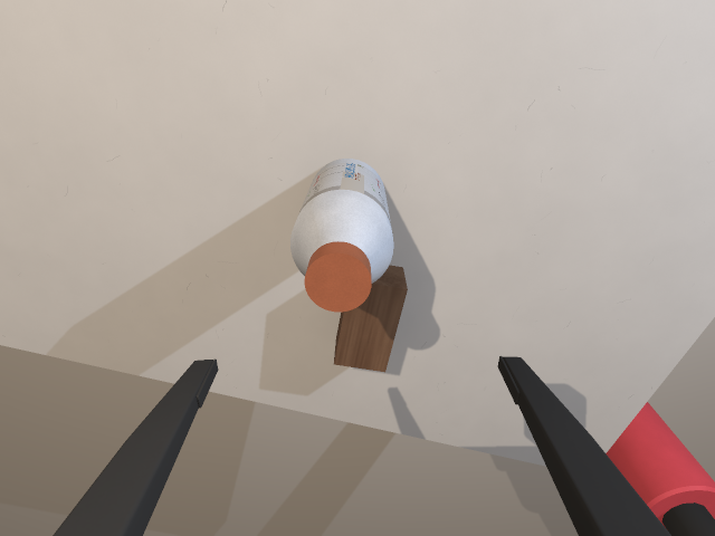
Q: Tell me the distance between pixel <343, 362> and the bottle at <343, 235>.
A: 16.1cm.
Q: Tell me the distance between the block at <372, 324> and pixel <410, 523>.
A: 143.4cm.
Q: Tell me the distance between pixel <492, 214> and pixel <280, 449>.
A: 121.0cm.
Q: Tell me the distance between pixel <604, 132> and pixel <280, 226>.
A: 23.8cm.
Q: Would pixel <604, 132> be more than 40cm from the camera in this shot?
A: No.
